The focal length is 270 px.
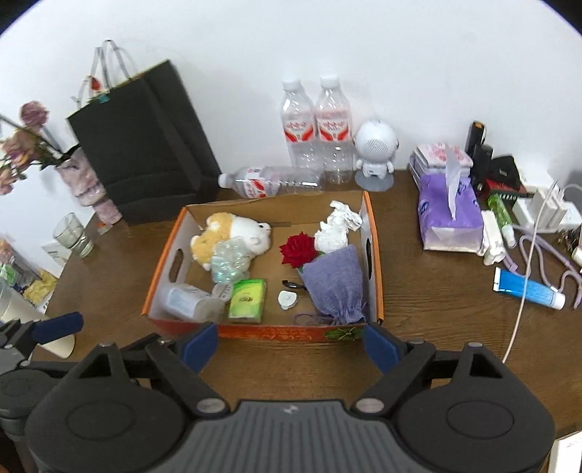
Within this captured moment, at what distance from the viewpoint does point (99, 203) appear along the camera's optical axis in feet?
1.860

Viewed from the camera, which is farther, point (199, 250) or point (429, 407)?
point (199, 250)

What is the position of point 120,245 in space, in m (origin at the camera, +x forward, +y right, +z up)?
(0.569, -0.421, 0.041)

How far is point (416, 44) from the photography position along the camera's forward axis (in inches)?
12.42

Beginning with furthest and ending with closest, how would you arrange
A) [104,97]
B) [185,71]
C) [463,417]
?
1. [185,71]
2. [104,97]
3. [463,417]

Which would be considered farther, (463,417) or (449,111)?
(449,111)

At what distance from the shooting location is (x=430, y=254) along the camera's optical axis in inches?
16.21

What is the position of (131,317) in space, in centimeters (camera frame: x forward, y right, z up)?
(44.5, -30.5, -10.4)

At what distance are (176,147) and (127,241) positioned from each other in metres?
0.285

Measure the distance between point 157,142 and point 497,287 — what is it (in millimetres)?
637

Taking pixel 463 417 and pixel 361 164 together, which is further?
pixel 361 164

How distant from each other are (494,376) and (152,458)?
0.096 meters

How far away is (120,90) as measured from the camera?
1.074ft

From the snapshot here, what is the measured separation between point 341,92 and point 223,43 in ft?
0.768

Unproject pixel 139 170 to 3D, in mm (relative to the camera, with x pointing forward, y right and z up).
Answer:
(471, -315, 189)

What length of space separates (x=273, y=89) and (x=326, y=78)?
4.35 inches

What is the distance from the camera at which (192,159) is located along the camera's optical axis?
48.9 centimetres

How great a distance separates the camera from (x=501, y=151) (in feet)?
1.453

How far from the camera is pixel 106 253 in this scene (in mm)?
567

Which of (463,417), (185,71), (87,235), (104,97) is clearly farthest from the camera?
(87,235)

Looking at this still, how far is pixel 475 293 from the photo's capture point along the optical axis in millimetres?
357

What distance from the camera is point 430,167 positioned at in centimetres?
43.1

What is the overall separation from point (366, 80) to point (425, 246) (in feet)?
1.036
